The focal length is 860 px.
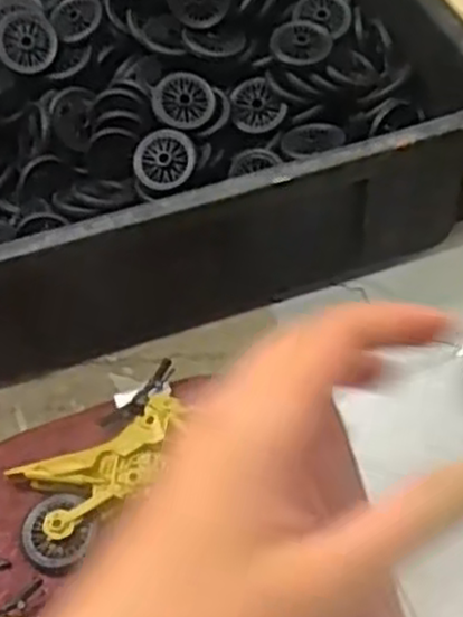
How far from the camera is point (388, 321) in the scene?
0.774 feet

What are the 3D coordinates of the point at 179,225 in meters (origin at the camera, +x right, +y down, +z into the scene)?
(-0.025, -0.039, 0.418)

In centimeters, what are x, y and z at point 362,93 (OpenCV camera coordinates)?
(7.9, -12.7, 52.5)

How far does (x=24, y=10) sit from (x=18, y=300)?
0.696ft

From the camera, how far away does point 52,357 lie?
0.477 metres

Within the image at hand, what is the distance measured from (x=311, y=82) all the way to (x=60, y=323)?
0.208 metres

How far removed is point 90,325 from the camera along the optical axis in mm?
466

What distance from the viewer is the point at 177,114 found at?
52.1cm

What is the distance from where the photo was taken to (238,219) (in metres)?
0.430

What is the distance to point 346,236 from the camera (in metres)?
0.466

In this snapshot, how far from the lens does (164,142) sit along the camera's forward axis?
514mm

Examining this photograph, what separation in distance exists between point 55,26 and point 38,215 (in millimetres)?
129

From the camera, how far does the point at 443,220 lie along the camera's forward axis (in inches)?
20.00

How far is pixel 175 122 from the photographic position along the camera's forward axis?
52.0cm

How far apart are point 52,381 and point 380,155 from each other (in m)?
0.213

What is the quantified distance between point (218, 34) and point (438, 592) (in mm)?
342

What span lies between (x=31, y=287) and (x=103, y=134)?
0.140m

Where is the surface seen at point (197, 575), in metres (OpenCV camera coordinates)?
(-0.008, 0.063, 0.199)
